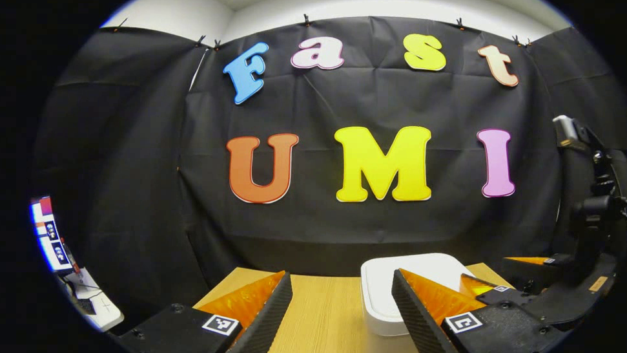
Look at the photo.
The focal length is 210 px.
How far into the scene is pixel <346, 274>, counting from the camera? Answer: approximately 69.8 cm
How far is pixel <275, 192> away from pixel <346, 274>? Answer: approximately 44.3 cm
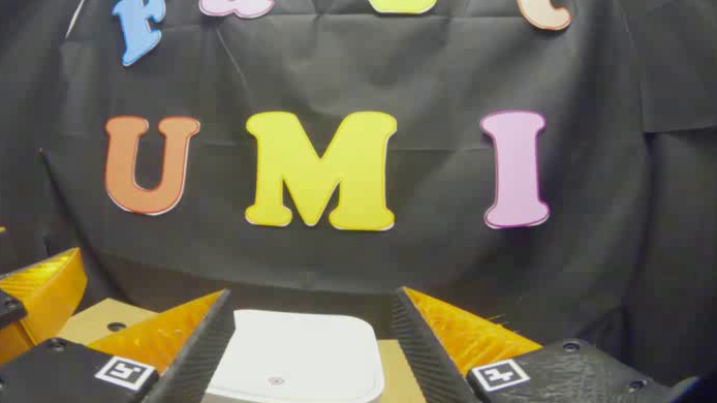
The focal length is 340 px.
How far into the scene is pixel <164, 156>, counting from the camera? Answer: approximately 72.3 cm
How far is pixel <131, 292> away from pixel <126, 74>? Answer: approximately 72.6 cm
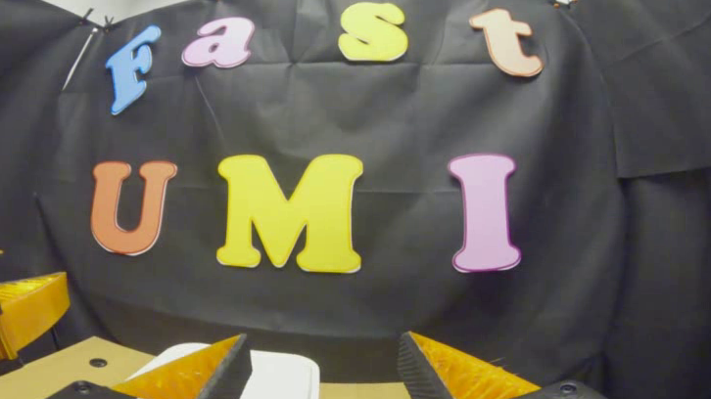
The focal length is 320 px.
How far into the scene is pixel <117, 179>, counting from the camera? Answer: approximately 69.5 cm
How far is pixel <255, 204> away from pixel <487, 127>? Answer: approximately 59.8 cm
